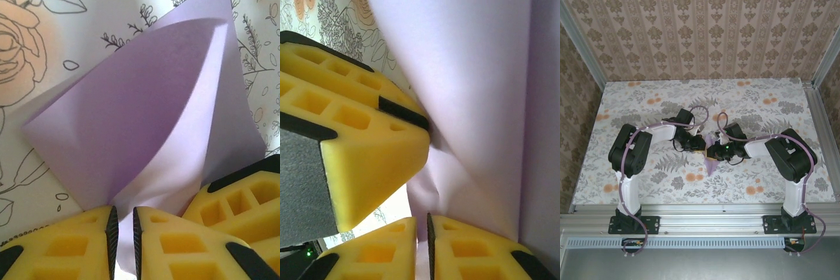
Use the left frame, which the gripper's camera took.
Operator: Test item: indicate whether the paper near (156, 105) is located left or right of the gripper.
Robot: Right
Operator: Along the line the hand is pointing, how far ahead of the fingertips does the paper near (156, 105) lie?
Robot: 1.3 centimetres
